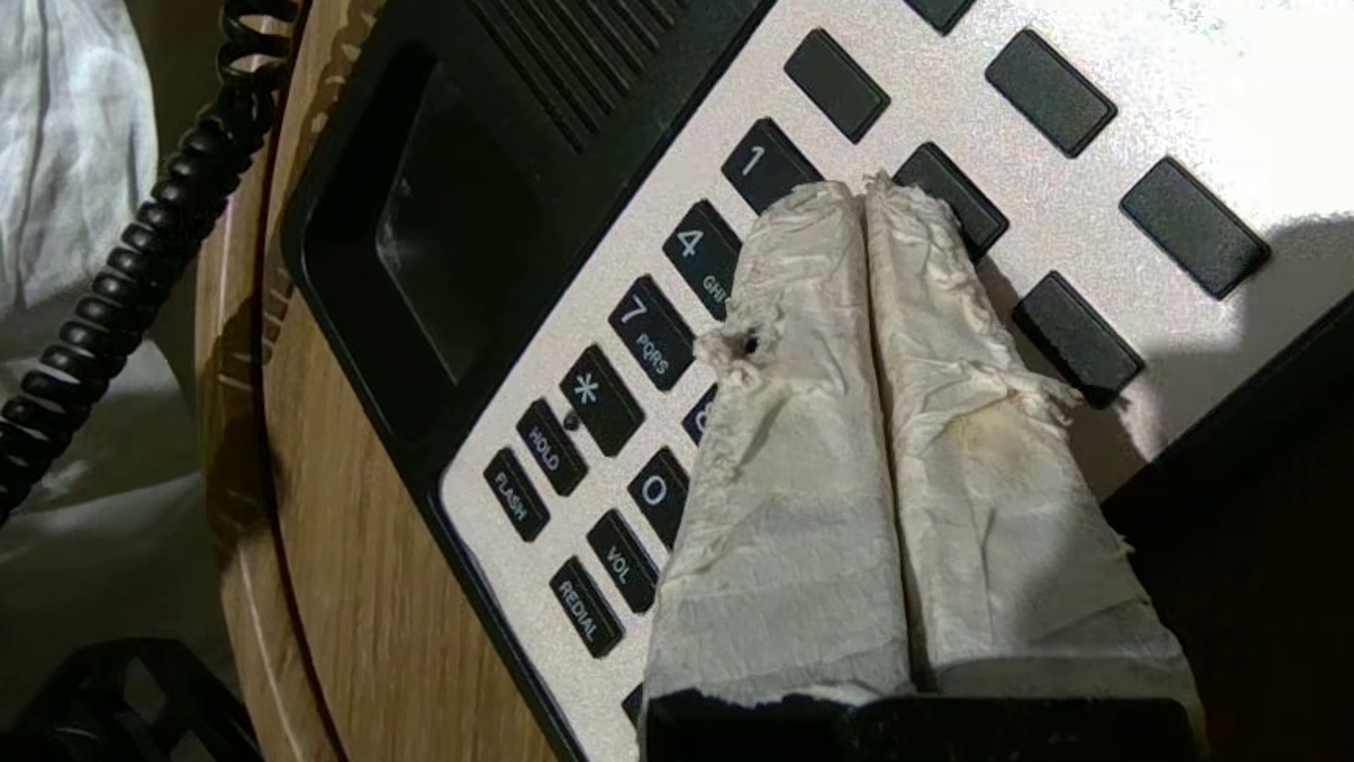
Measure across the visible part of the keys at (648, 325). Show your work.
True size ≈ 1.5 cm
Edges: (625, 294), (683, 372)
Size in pixels = √((683 - 625)² + (372 - 294)²) = 97 px
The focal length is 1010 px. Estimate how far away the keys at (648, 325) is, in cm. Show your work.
Depth = focal length × true size / size in pixels = 1010 × 1.5 / 97 = 15.6 cm
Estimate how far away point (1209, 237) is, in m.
0.108
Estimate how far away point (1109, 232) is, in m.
0.114
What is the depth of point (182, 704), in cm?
42.5
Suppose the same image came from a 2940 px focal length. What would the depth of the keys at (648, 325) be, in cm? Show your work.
Depth = focal length × true size / size in pixels = 2940 × 1.5 / 97 = 45.5 cm
